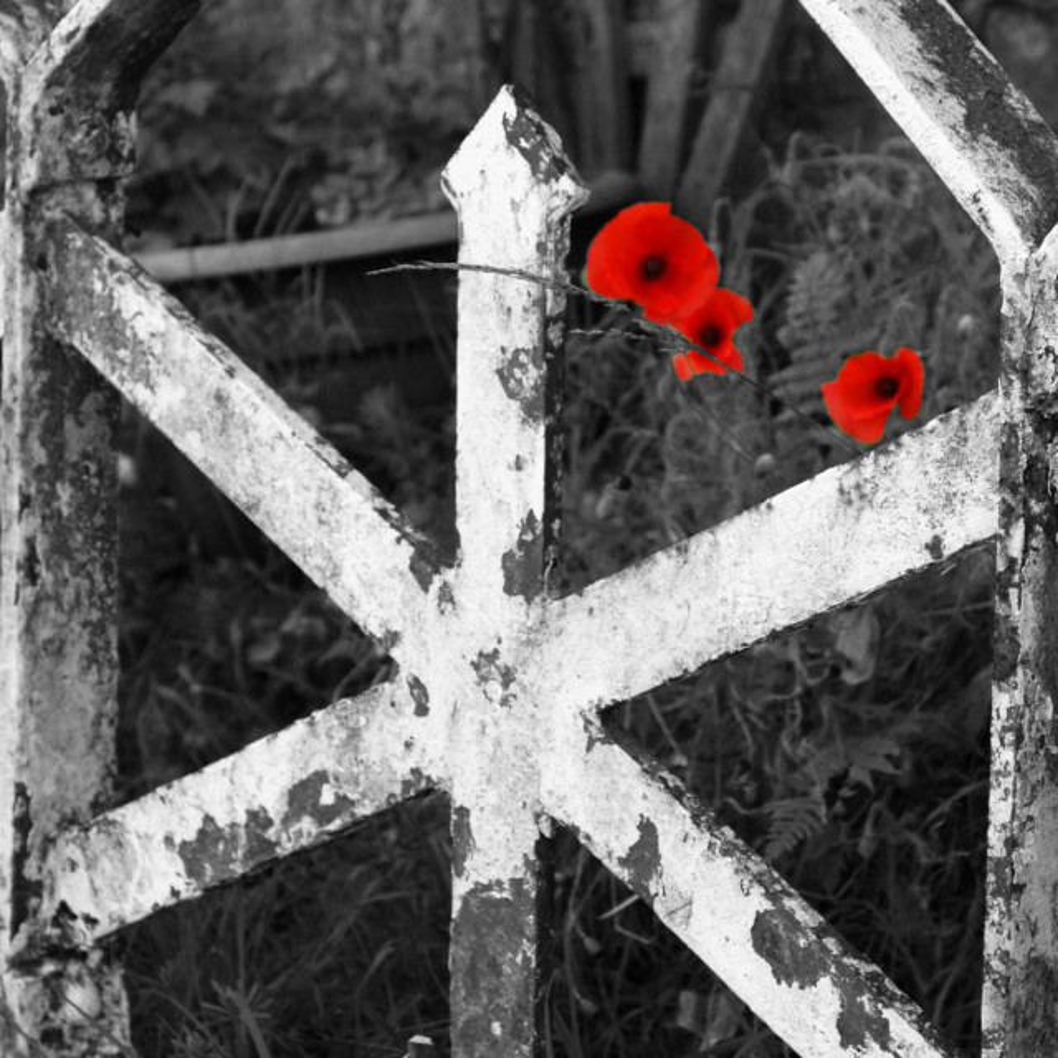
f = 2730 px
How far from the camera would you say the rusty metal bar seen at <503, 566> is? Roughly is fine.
127 cm.

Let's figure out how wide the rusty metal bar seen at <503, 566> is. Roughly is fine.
4 cm.

